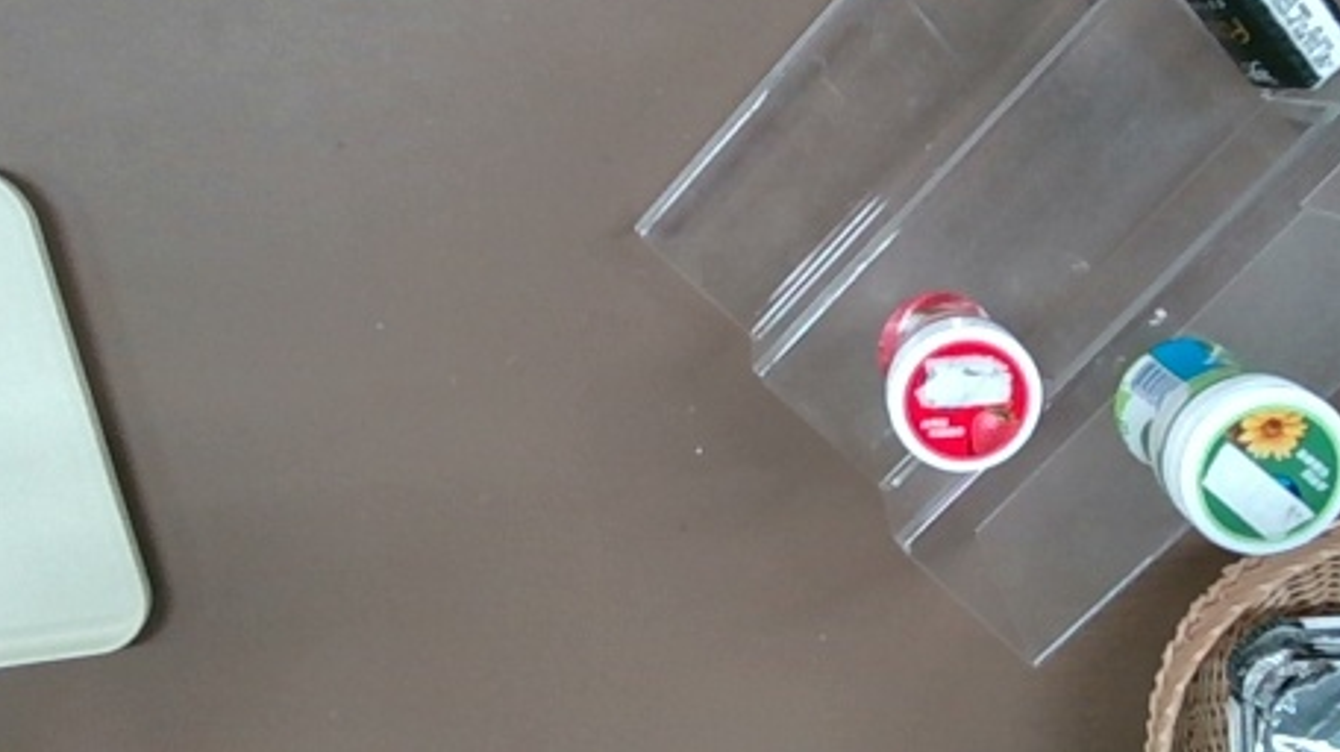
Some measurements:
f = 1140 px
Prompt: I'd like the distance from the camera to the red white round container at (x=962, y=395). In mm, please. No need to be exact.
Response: 405 mm

